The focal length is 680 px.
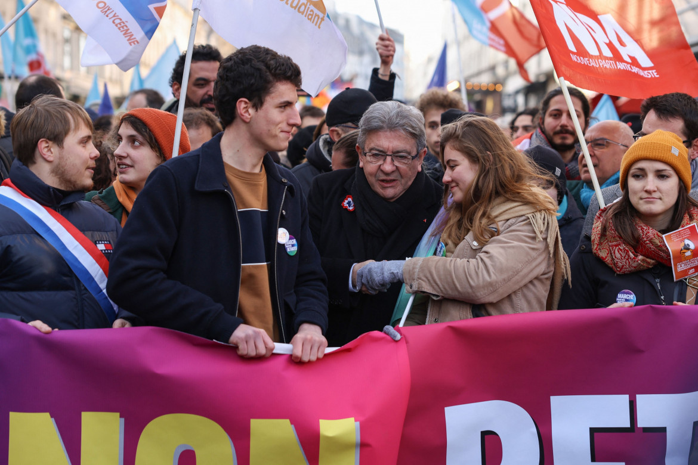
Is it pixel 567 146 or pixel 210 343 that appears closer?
pixel 210 343

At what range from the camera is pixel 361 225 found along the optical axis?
361 centimetres

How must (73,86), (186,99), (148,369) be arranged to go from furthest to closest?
(73,86)
(186,99)
(148,369)

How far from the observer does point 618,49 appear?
13.6 feet

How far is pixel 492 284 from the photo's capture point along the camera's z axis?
2953 millimetres

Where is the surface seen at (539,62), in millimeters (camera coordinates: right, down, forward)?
(12844, -11473, 45875)

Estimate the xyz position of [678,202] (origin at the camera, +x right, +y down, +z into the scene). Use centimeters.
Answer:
(159, -14, 328)

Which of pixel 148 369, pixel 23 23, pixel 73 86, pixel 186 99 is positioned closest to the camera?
pixel 148 369

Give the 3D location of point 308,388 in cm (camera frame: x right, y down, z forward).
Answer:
(-16, 61, 266)

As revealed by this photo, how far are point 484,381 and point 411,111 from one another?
1454mm

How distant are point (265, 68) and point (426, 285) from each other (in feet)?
3.84

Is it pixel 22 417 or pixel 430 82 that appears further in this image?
pixel 430 82

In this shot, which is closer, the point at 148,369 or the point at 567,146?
the point at 148,369

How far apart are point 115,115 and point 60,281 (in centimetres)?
231

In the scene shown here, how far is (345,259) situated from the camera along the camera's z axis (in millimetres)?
3447

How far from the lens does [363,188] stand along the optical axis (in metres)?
3.63

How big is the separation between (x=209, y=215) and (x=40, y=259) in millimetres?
736

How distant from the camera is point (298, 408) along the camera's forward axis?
262 centimetres

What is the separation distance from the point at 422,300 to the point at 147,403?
139 cm

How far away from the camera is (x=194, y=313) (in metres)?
2.54

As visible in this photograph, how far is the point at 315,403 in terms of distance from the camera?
104 inches

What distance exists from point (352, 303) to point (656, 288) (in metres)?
1.45

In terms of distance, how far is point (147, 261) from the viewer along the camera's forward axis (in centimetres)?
253
